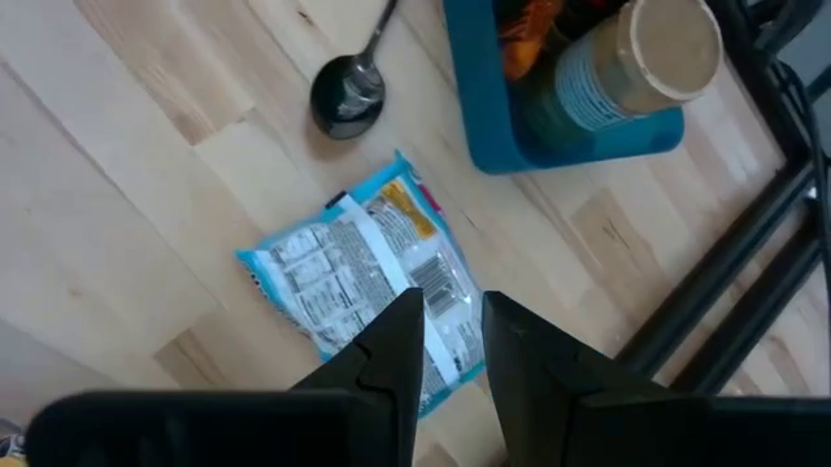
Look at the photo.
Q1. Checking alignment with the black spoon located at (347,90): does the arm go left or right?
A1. left

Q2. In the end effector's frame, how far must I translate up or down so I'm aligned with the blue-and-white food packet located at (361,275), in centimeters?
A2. 4.3 cm down

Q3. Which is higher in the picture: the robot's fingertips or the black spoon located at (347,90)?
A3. the black spoon located at (347,90)

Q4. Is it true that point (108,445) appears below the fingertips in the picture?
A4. yes

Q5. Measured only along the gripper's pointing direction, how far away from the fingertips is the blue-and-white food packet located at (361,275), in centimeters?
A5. 10.7 cm

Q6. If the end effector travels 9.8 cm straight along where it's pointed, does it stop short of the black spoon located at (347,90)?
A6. yes

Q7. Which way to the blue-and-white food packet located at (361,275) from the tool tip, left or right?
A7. left

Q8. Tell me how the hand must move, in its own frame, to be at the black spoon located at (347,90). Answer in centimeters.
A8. 5.0 cm left / 4.9 cm up / 16.1 cm forward

